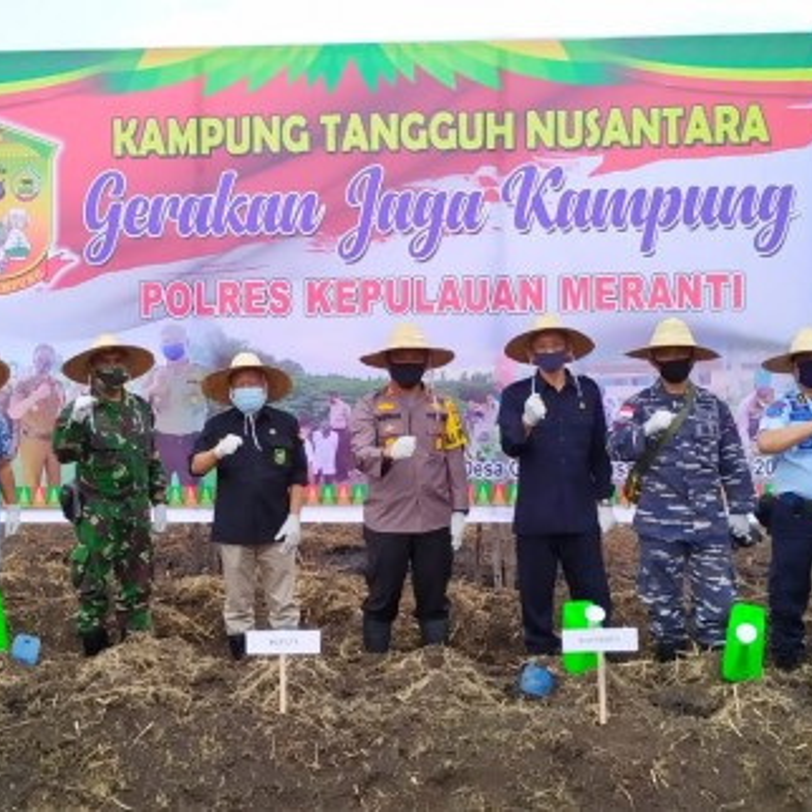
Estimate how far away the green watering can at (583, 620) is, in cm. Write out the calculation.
Endpoints: (580, 599), (580, 674)
Actual size ~ 33.1 cm
Apparent size = 674 - 599 = 75 px
Focal length ~ 1070 px
Depth = focal length * actual size / apparent size = 1070 * 33.1 / 75 = 472.2 cm
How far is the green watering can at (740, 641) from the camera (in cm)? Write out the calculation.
Endpoints: (746, 600), (738, 683)
Actual size ~ 35.3 cm
Apparent size = sqrt((746 - 738)**2 + (683 - 600)**2) = 83 px
Depth = focal length * actual size / apparent size = 1070 * 35.3 / 83 = 455.1 cm
